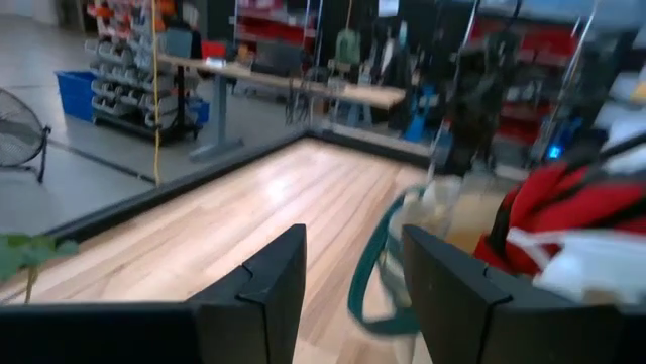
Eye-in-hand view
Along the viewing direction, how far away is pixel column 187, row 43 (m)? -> Roughly 2.421 m from the viewpoint.
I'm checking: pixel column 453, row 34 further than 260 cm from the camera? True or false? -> True.
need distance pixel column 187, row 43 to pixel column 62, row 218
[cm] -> 145.6 cm
